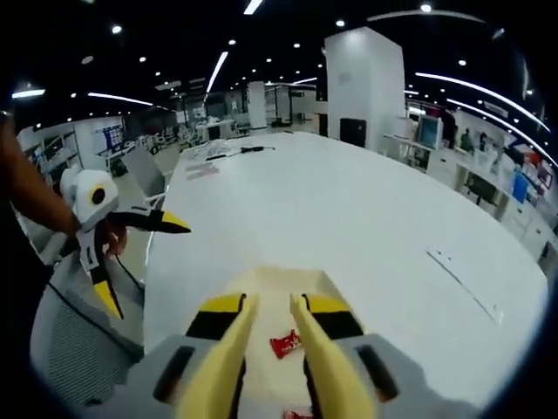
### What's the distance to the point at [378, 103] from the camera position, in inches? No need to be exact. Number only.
82

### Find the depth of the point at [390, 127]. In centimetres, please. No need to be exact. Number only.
233

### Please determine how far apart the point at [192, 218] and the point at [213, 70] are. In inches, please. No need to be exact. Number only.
236

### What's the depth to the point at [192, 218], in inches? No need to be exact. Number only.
18

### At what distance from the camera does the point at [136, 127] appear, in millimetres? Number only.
4711

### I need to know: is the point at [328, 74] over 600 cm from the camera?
no

